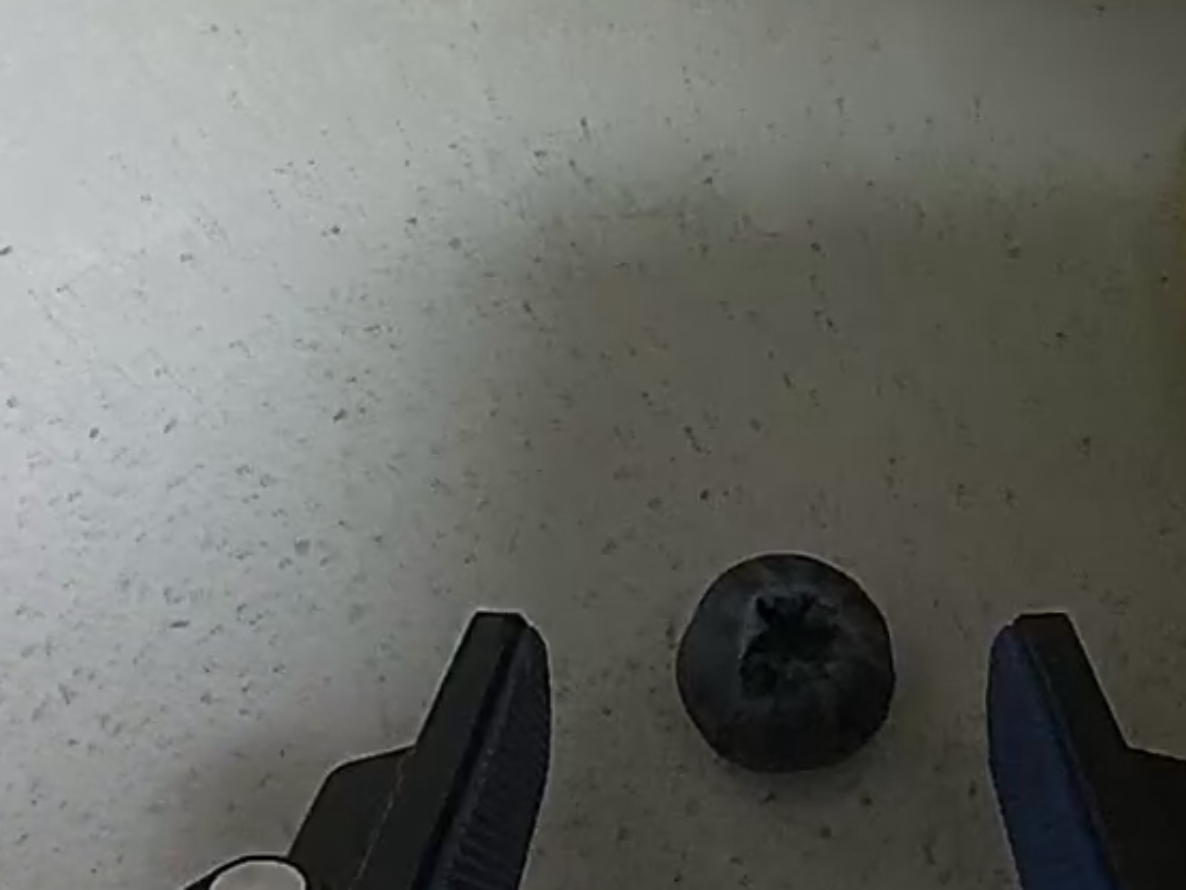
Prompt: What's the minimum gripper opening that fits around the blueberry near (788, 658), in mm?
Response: 22 mm

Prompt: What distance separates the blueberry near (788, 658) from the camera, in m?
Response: 0.126 m

